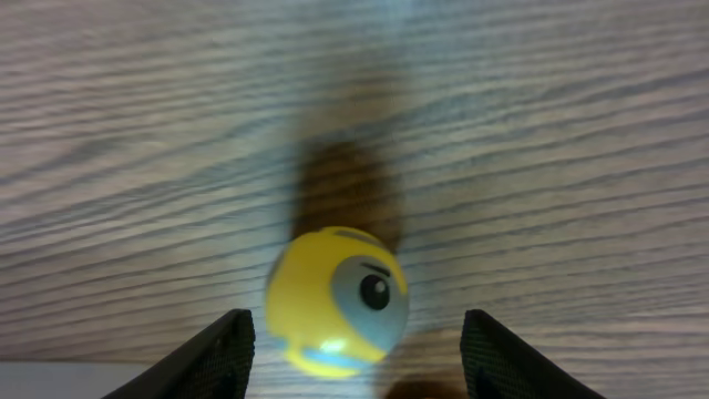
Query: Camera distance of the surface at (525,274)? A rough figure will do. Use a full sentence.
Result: The z-distance from the camera to the surface at (525,274) is 0.18 metres.
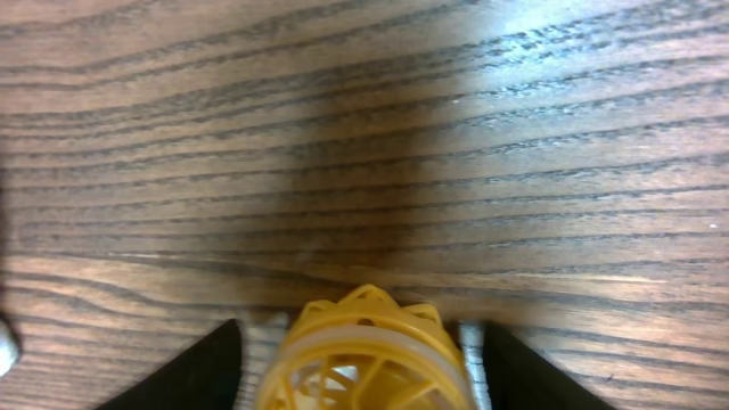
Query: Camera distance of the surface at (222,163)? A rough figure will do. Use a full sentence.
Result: The z-distance from the camera to the surface at (222,163) is 0.09 metres.
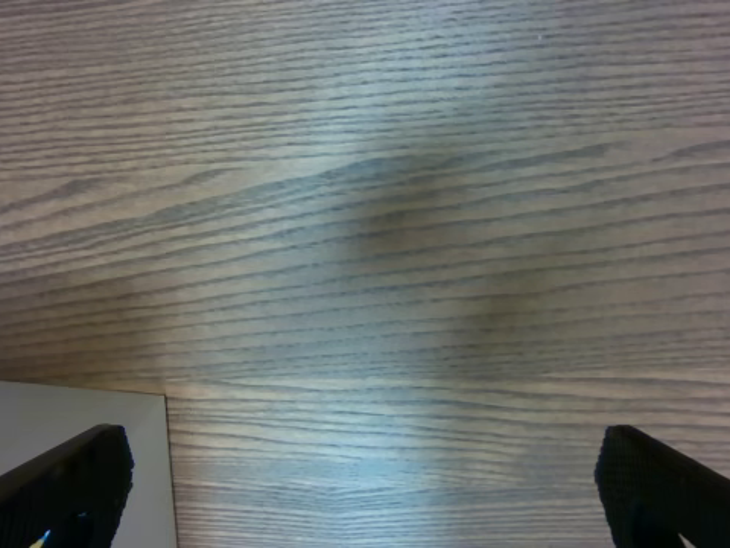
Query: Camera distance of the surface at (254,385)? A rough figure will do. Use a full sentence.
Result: The z-distance from the camera to the surface at (254,385) is 0.28 metres.
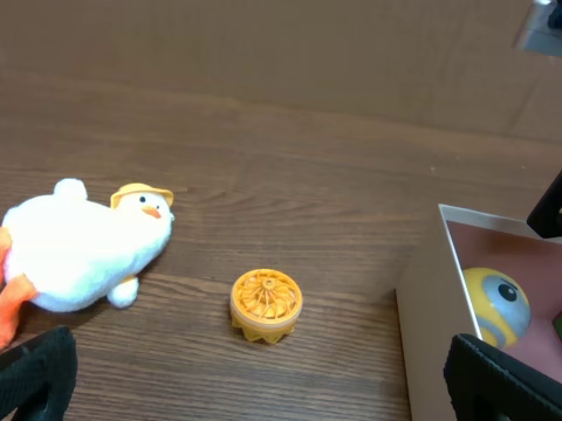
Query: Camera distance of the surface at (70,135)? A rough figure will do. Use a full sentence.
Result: The z-distance from the camera to the surface at (70,135) is 0.44 metres.
